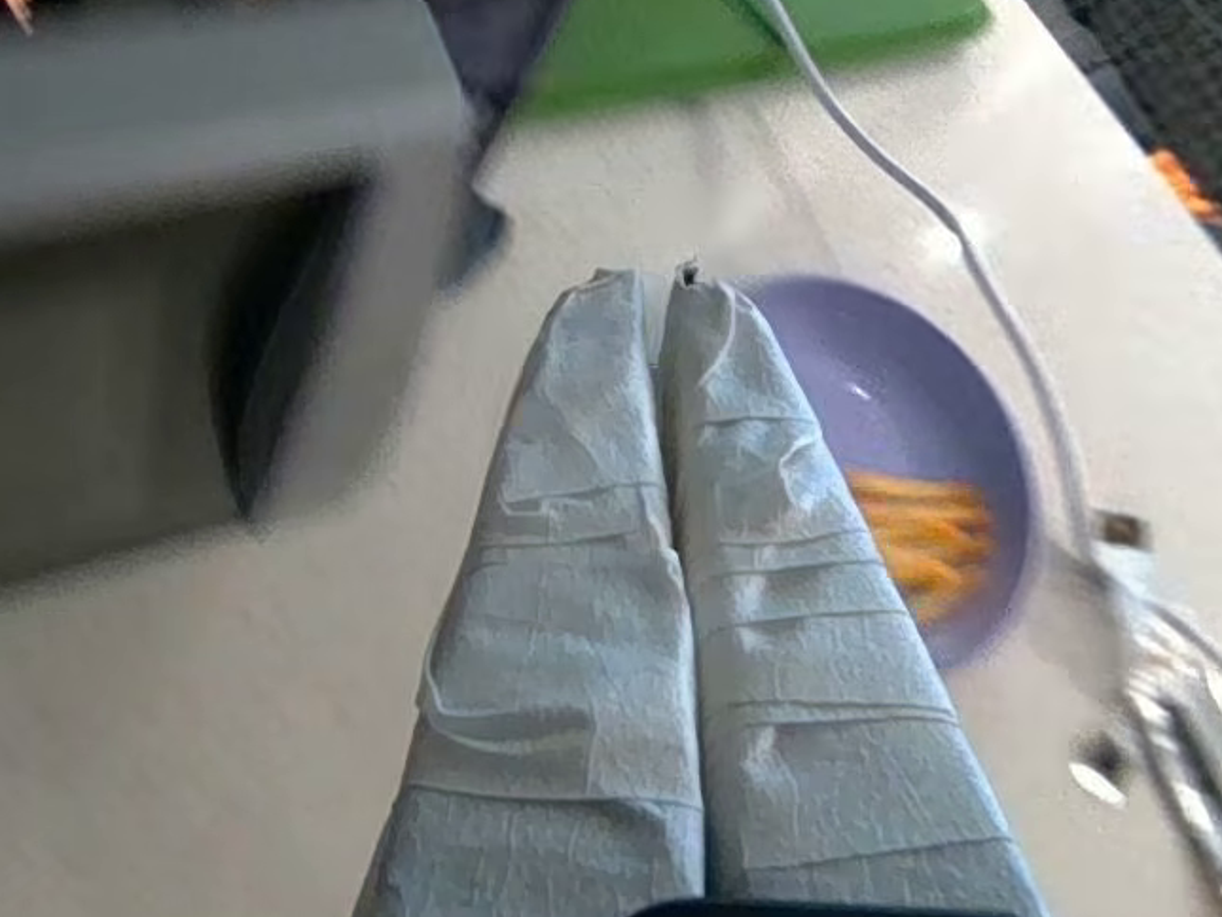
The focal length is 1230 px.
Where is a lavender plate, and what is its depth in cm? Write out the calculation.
Location: (906, 402)
Endpoints: (866, 469), (1000, 401)
Apparent span = √((1000 - 866)² + (469 - 401)²) = 150 px
Real span ≈ 7.3 cm
Depth = focal length × real span / apparent span = 1230 × 7.3 / 150 = 59.9 cm
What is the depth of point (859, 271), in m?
0.65
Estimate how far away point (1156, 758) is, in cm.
56.9
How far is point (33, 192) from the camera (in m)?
0.21
